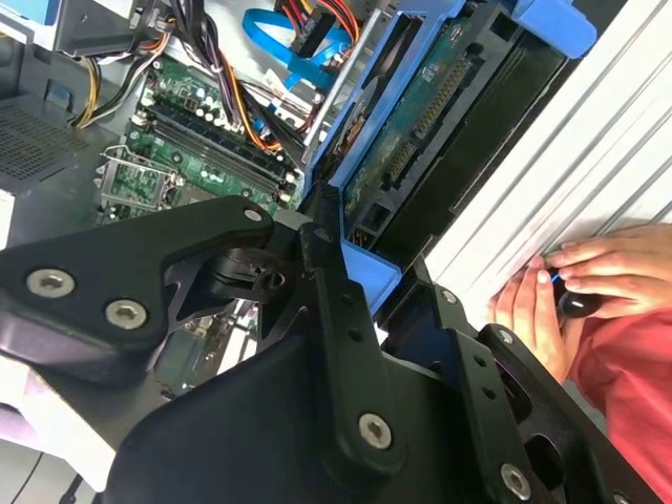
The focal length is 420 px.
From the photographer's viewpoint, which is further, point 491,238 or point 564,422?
point 491,238

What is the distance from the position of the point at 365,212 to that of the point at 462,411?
0.217 ft

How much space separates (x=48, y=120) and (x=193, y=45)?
174 millimetres

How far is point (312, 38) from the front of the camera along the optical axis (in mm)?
205

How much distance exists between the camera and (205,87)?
374 millimetres

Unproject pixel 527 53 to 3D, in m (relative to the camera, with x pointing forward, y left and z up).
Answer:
(0.100, -0.047, 0.048)

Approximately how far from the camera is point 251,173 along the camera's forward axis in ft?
1.338

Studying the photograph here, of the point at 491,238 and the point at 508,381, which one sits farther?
the point at 491,238

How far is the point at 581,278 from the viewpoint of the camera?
425 millimetres

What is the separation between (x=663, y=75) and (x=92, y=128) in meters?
0.533

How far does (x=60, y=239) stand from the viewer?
2.83 inches

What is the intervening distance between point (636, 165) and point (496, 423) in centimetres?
45.4

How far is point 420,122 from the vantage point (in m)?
0.113

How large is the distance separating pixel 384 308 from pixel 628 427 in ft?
2.248

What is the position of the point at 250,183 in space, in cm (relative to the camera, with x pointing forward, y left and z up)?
(41.4, 8.3, 6.6)

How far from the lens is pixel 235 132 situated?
38.3cm

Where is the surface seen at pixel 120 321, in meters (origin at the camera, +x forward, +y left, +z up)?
(0.064, 0.033, -0.011)

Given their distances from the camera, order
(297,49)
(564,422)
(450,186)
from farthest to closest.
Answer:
1. (297,49)
2. (450,186)
3. (564,422)

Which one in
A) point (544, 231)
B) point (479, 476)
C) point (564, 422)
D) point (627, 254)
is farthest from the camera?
point (544, 231)

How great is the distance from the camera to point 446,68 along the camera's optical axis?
0.109 metres

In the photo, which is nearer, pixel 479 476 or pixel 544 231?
pixel 479 476

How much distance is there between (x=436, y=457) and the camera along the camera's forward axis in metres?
0.070

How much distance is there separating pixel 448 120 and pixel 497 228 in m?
0.376
